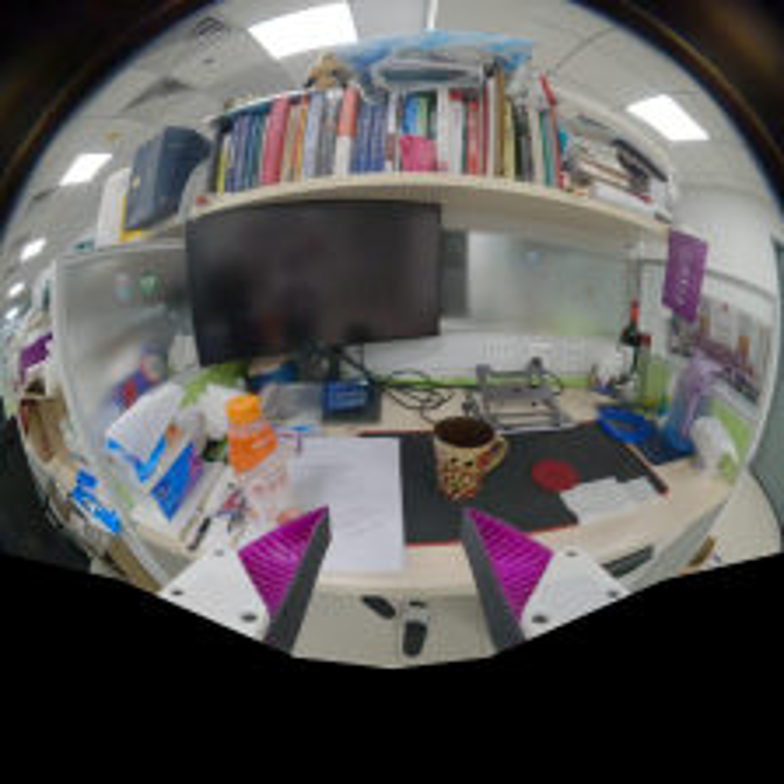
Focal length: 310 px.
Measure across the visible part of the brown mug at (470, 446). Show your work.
True span ~ 12.6 cm
Edges: (470, 418), (470, 495)
Span in the image = 495 - 418 = 77 px
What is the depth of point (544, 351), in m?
0.796
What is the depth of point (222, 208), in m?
0.497
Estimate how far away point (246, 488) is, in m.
0.362
